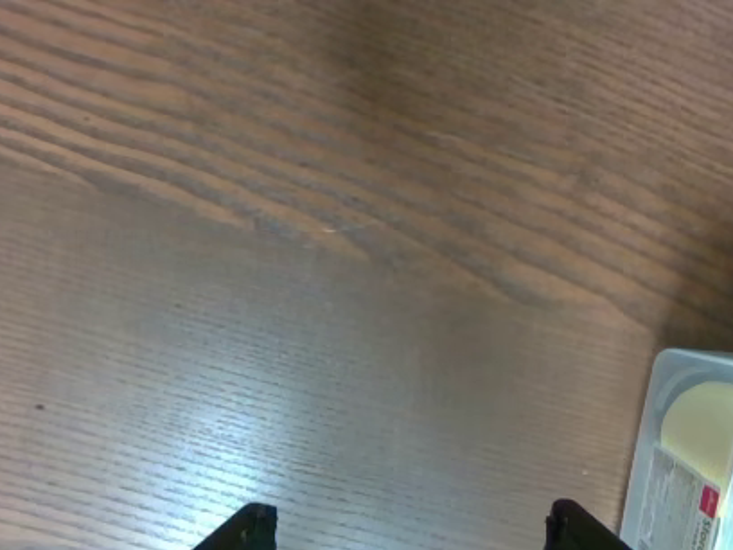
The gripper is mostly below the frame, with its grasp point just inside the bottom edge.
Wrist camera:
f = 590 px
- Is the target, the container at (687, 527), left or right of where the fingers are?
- Right.
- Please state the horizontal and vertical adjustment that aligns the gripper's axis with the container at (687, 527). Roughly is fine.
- Shift 5 in to the right and 5 in down.
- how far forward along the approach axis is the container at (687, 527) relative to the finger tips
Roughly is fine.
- About 5 in along the axis.
